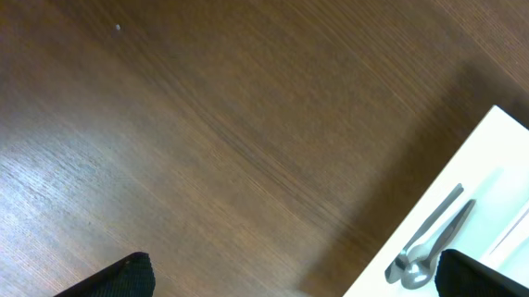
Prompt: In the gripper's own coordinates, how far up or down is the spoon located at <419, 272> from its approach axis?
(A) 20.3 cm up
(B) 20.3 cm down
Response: B

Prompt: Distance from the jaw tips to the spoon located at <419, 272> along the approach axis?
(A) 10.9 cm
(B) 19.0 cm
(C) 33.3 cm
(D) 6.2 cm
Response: B

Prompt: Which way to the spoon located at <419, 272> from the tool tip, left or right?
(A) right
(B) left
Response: A

